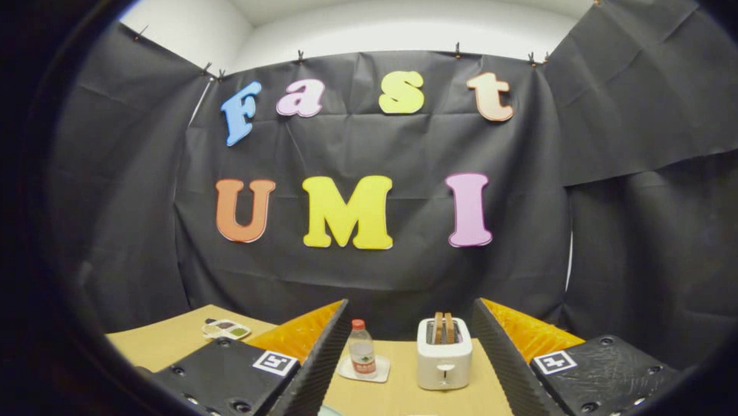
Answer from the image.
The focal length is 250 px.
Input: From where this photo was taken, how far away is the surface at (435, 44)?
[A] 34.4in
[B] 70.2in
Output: [A]
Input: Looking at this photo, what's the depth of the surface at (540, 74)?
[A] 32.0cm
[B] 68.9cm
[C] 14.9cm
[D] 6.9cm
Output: [B]
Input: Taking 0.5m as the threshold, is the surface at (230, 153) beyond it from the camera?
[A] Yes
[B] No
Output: [A]
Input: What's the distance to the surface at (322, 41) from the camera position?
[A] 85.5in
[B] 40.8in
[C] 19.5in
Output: [B]
